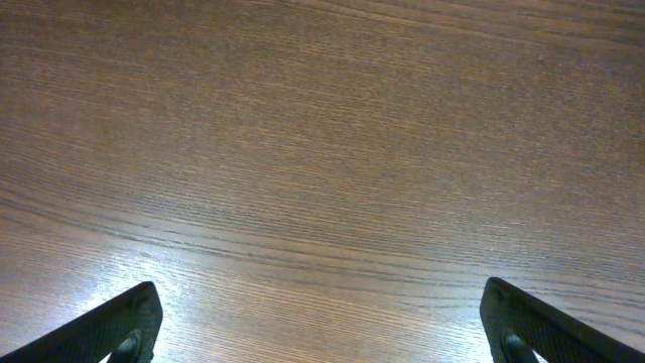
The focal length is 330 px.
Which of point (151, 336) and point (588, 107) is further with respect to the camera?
point (588, 107)

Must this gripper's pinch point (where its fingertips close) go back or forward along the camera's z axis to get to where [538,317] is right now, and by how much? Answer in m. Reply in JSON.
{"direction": "back", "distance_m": 0.024}

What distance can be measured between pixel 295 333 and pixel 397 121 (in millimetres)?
160

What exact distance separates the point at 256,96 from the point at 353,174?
0.08 m

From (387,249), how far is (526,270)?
87 millimetres

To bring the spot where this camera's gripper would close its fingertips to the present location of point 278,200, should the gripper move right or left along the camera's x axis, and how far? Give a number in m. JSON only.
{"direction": "left", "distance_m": 0.028}

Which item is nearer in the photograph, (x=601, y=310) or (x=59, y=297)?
(x=601, y=310)

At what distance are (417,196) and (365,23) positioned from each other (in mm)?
106

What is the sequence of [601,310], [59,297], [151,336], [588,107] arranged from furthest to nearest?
[59,297] → [601,310] → [588,107] → [151,336]

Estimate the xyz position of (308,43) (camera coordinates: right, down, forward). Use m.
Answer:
(-0.008, -0.081, 0.192)

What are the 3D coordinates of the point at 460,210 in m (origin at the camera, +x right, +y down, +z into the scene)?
(0.084, 0.017, 0.201)

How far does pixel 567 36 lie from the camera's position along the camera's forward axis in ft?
0.58

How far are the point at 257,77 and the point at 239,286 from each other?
141 mm

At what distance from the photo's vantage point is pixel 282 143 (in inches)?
8.06

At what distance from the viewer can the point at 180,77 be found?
20.4 centimetres

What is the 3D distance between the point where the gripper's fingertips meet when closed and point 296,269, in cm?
12.8

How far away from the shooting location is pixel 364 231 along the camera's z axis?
210 mm

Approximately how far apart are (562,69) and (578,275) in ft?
0.41

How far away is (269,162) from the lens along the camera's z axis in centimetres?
20.8

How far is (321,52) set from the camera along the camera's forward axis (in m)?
0.19

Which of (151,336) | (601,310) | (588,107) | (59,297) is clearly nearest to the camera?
(151,336)

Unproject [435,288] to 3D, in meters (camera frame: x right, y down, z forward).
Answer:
(0.073, 0.069, 0.212)

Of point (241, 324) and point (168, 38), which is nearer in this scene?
point (168, 38)

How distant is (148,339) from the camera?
0.09m

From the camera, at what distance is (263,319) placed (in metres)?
0.23

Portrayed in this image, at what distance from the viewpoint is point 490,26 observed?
18.0 cm

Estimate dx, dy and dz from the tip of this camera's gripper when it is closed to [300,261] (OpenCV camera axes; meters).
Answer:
(-0.014, 0.019, 0.123)
